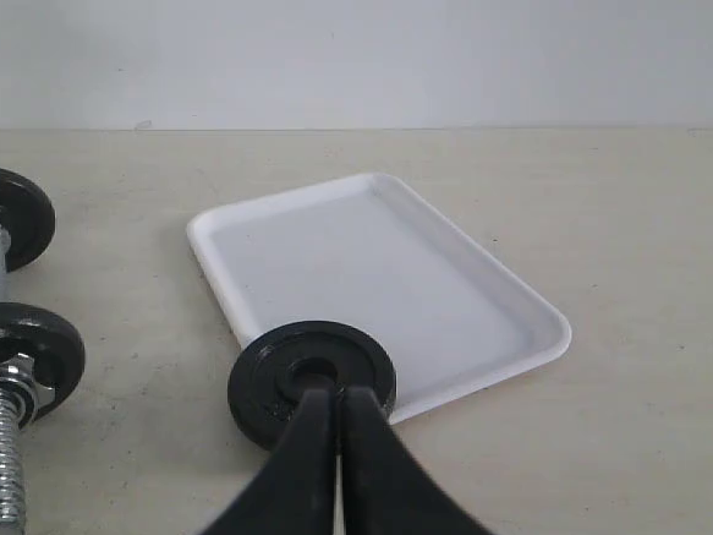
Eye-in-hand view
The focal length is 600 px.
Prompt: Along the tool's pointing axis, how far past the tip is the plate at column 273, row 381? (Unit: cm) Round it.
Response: 19 centimeters from the fingertips.

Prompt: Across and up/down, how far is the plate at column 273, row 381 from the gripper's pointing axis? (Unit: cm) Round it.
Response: Move the gripper 4 centimeters to the left and 10 centimeters down.

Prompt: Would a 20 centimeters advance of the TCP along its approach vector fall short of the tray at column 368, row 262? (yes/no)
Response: yes

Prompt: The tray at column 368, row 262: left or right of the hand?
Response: right

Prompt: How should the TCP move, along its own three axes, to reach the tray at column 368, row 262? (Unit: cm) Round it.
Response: Using the gripper's own axes, the move from the fingertips to the tray at column 368, row 262 is 3 centimeters to the right, 9 centimeters down and 34 centimeters forward.

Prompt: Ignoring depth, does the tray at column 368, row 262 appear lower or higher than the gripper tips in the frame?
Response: In the frame, the tray at column 368, row 262 appears higher than the gripper tips.

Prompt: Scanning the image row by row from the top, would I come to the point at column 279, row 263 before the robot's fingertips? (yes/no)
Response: Yes.

